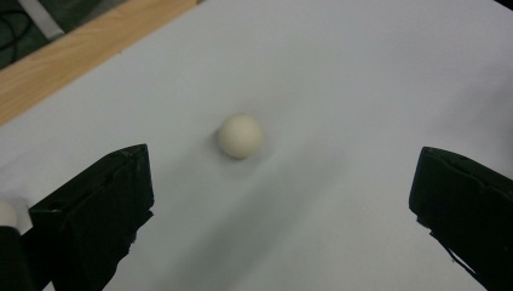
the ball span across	1.7 in
